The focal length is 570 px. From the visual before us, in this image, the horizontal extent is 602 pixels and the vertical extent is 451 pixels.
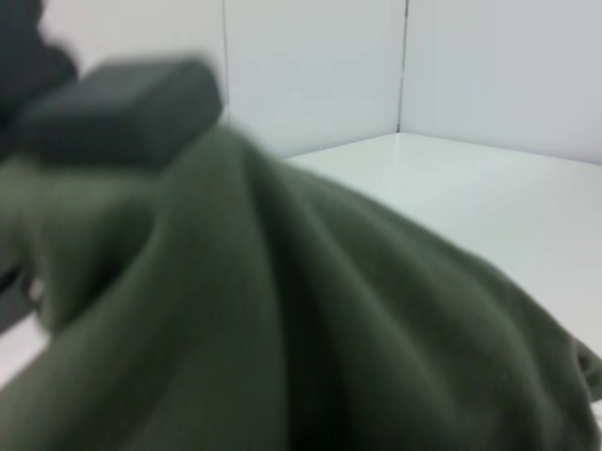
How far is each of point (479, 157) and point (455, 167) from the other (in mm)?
75

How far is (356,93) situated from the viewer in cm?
101.8

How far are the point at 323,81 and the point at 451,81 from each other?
0.23 metres

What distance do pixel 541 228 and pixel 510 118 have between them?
36.7cm

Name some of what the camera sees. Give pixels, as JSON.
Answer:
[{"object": "dark blurred block", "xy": [123, 109]}]

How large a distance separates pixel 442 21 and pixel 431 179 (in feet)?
1.09

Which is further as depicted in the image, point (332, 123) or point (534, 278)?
point (332, 123)

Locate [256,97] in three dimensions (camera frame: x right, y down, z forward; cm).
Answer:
(-7.7, -20.0, 88.2)

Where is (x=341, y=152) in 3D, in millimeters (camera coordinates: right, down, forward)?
(62, -128, 979)

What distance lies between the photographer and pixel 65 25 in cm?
66.9

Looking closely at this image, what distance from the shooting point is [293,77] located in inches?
36.10

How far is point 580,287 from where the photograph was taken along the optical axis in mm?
497

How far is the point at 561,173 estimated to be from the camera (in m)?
0.83

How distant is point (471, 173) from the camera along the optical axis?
84.5 centimetres

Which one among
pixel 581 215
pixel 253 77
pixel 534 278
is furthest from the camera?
pixel 253 77

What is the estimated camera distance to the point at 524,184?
0.79m

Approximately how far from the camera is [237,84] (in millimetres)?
851

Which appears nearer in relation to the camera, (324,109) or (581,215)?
(581,215)
